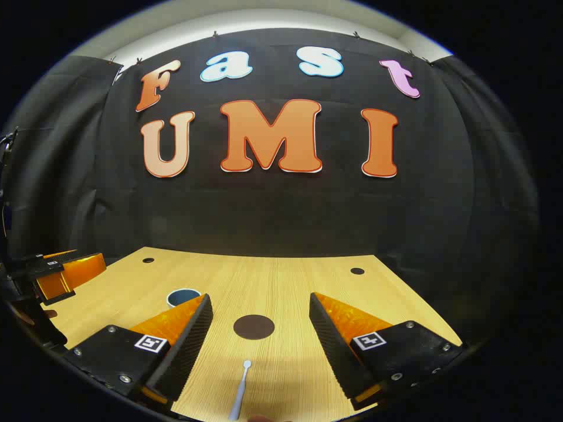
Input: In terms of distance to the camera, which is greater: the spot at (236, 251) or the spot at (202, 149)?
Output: the spot at (236, 251)
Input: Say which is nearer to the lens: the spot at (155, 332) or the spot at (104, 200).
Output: the spot at (155, 332)
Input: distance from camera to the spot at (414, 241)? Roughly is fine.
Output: 66cm
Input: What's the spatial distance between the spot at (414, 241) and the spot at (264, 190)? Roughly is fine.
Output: 69cm
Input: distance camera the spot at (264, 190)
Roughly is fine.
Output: 66cm
